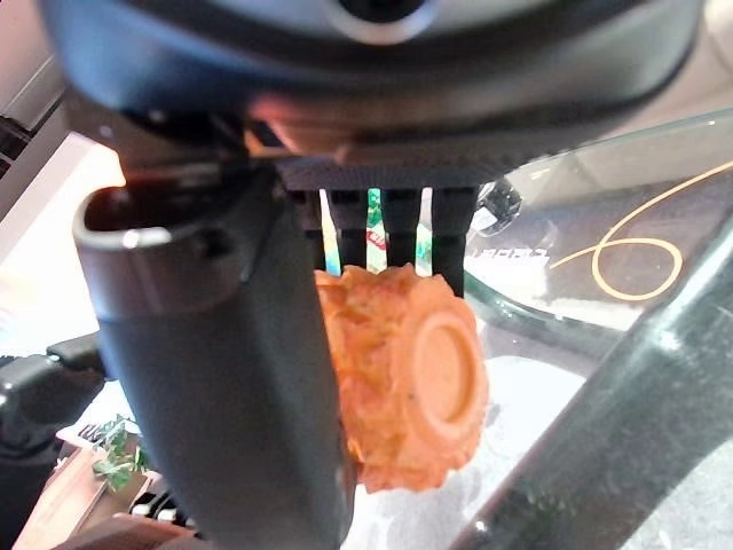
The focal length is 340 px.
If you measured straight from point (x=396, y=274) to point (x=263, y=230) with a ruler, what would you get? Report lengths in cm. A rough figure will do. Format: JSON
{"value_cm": 6}
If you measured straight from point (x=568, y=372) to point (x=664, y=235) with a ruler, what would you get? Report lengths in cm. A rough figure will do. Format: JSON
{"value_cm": 13}
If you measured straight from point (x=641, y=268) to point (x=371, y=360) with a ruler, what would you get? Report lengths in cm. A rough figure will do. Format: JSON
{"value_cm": 27}
